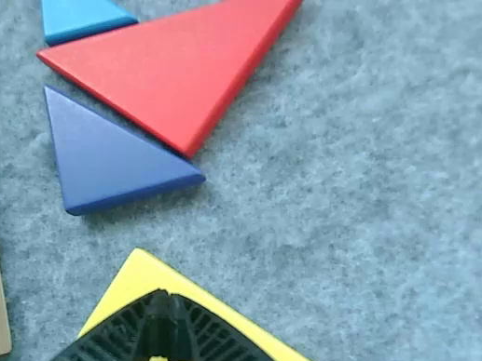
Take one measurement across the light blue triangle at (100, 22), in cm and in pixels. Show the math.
Physical size ≈ 3.4 cm
Opposite edges: (42, 22), (137, 22)
Size in the image = 137 - 42 = 95 px
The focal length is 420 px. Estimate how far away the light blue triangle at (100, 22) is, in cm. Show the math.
Depth = focal length * physical size / size in the image = 420 * 3.4 / 95 = 15.0 cm
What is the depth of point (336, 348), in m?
0.126
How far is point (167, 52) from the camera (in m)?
0.138
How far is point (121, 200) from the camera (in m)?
0.135
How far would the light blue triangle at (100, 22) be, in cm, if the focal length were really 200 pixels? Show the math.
Depth = focal length * physical size / size in the image = 200 * 3.4 / 95 = 7.2 cm
